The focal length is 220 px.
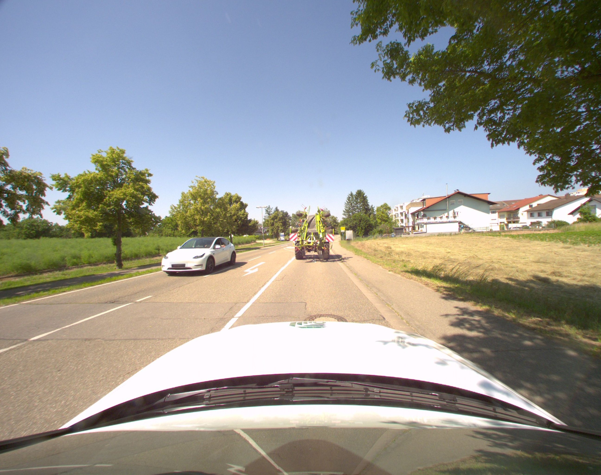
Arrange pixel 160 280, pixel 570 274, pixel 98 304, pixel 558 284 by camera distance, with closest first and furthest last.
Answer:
1. pixel 98 304
2. pixel 160 280
3. pixel 558 284
4. pixel 570 274

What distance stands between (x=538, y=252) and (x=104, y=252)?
42537 millimetres

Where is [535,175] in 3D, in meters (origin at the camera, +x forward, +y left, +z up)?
(5.31, -5.46, 1.41)

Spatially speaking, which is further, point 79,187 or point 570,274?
point 79,187

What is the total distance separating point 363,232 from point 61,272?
1923 inches

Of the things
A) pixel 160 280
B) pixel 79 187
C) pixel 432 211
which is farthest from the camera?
pixel 432 211

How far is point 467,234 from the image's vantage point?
1709 inches

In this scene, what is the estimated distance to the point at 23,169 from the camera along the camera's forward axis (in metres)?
9.60

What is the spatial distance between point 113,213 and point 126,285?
11.9m

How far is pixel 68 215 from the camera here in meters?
12.7

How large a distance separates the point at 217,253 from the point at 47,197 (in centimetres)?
769

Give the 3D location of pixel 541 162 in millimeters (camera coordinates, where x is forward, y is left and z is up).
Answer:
(4834, -5081, 1557)

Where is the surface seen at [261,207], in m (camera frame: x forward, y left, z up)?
(35.22, 6.80, 4.48)

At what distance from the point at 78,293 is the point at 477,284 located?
38.7 feet

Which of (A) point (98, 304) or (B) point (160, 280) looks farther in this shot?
(B) point (160, 280)

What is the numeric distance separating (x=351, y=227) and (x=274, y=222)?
28216 mm

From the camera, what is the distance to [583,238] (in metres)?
27.5

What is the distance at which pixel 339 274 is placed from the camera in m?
9.15

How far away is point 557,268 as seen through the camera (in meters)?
13.2

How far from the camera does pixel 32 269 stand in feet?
54.1

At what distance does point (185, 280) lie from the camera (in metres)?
8.36

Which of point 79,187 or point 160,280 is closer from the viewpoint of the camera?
point 160,280

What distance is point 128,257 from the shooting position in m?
24.2
